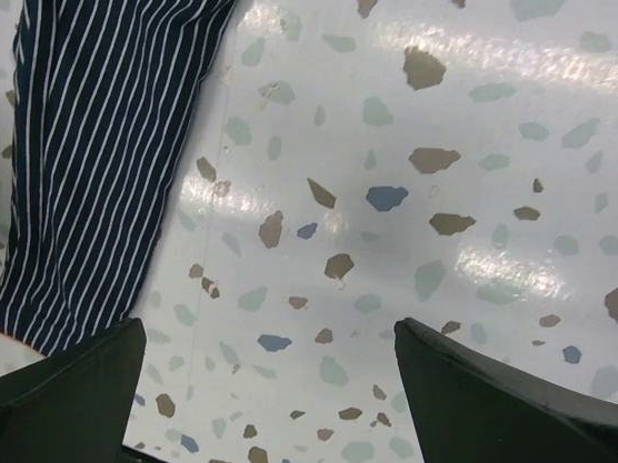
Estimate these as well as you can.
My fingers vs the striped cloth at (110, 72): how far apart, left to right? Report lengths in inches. 3.0 inches left.
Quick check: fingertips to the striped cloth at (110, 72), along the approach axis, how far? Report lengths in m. About 0.129 metres.
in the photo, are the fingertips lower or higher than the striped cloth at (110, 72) Lower.
